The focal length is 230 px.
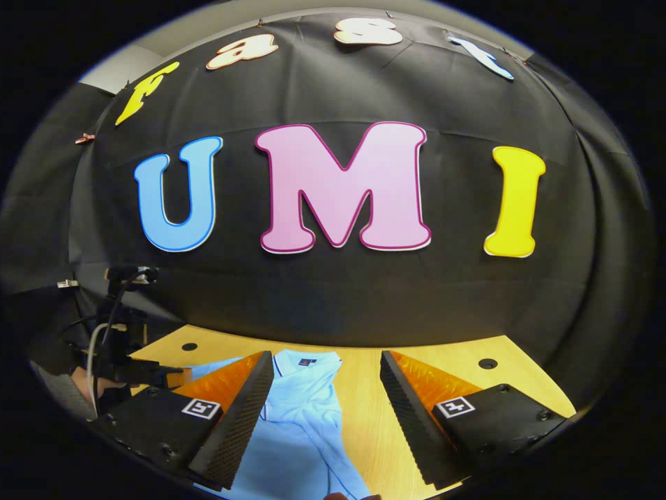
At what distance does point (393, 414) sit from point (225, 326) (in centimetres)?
55.4

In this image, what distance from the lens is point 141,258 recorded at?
46.0 cm

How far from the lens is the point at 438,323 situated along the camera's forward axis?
0.519 m

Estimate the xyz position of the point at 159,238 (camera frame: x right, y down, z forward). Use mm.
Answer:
(-469, -39, 467)

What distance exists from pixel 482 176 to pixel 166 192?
789 mm

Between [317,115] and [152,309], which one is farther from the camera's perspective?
[152,309]

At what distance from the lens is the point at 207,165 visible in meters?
0.451

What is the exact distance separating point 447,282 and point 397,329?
7.51 inches

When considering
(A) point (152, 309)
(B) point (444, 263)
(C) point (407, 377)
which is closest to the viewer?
(C) point (407, 377)

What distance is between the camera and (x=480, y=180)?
406 millimetres

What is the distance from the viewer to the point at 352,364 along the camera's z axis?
495 mm

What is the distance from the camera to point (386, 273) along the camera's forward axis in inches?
19.28

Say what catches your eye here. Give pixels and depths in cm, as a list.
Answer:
- light blue shirt [303, 423]: 27.5 cm
- wooden tabletop [366, 417]: 29.9 cm

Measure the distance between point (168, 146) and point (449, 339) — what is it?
3.311 feet

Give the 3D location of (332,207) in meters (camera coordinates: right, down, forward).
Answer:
(0.000, -0.102, 0.460)

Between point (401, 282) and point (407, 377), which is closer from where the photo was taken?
point (407, 377)

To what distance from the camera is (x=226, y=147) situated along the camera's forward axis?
445mm

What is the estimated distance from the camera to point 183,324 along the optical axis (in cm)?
62.9
